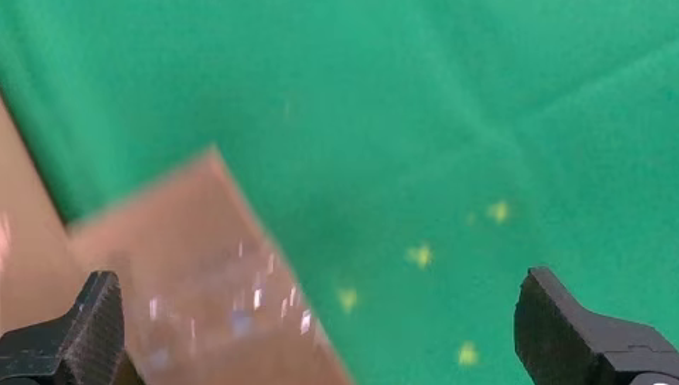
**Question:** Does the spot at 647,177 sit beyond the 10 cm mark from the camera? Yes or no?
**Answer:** yes

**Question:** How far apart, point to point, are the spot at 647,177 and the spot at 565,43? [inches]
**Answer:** 2.5 in or so.

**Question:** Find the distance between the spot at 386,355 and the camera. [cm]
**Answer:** Roughly 23.9 cm.

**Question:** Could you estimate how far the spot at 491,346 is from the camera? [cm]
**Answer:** Roughly 24.6 cm.

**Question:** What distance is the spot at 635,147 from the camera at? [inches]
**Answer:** Approximately 10.4 in.

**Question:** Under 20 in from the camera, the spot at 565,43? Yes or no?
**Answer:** yes

